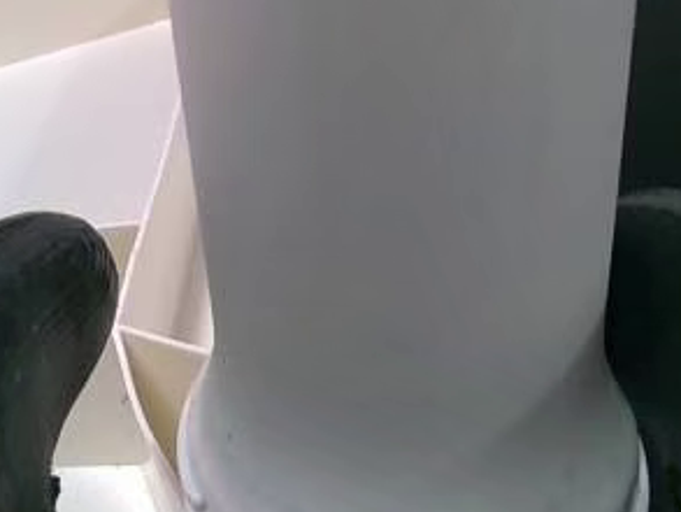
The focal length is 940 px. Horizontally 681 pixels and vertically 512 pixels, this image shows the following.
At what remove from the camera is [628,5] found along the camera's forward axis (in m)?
0.07

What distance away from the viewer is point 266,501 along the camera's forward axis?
9.2 centimetres

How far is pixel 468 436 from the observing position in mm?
84

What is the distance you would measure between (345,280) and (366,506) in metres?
0.02

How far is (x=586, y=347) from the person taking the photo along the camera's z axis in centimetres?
8.8

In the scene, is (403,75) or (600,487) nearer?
(403,75)

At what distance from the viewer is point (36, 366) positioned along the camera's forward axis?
7.9 centimetres

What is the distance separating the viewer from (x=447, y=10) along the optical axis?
0.212ft

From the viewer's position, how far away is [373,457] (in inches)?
3.37

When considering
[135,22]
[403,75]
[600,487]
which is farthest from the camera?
[135,22]

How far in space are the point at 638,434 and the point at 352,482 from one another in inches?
1.24

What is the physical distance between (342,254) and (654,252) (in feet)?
0.09

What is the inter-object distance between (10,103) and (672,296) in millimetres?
266

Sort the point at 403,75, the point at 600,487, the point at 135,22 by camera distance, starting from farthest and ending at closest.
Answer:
the point at 135,22 > the point at 600,487 > the point at 403,75

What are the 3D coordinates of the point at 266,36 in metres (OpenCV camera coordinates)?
(-0.005, -0.016, 0.068)

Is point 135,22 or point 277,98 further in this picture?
point 135,22

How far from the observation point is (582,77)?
72mm

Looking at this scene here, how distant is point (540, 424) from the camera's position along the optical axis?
0.286 ft

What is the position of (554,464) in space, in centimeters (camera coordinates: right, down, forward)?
(1.9, 1.8, 8.9)

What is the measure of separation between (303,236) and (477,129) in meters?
0.02

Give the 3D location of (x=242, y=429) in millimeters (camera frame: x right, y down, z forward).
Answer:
(-10, 17, 93)
